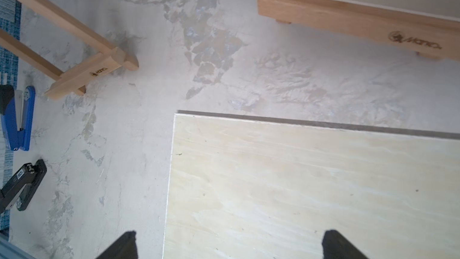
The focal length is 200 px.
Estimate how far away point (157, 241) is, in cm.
34.2
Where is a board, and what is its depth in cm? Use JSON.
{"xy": [422, 199], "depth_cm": 20.3}
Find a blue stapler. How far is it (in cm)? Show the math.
Location: (17, 126)
Edges: (13, 150), (15, 92)
Apparent span = sqrt((15 - 13)^2 + (150 - 92)^2) = 58 px
True span: about 13.4 cm
Depth = focal length * true span / apparent span = 200 * 13.4 / 58 = 46.2 cm
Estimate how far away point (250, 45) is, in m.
0.283
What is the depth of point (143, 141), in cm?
36.0
